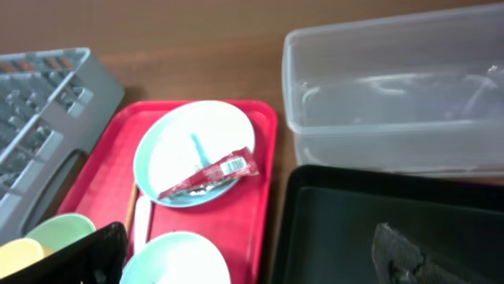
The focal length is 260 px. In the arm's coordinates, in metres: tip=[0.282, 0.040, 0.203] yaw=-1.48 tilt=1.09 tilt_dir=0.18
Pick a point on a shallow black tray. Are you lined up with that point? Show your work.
Shallow black tray: pixel (445, 212)
Spot straight below the gripper: below the image
Offset right in the image ≈ 0.183 m
Offset up in the image ≈ 0.079 m
Image right, in the arm's axes = (cos(yaw), sin(yaw)) = (cos(-1.48), sin(-1.48)) = (0.091, -0.996)
Image up, in the arm's axes = (-sin(yaw), cos(yaw)) = (0.996, 0.091)
Move = offset right × image right + offset up × image up = 0.183 × (0.091, -0.996) + 0.079 × (0.996, 0.091) = (0.095, -0.175) m
Goal = tip + move = (0.282, 0.040) + (0.095, -0.175) = (0.377, -0.135) m
Length of the move = √(0.095² + (-0.175)²) = 0.199 m
Lined up (within 0.02 m)? 0.199 ≥ 0.02, so no
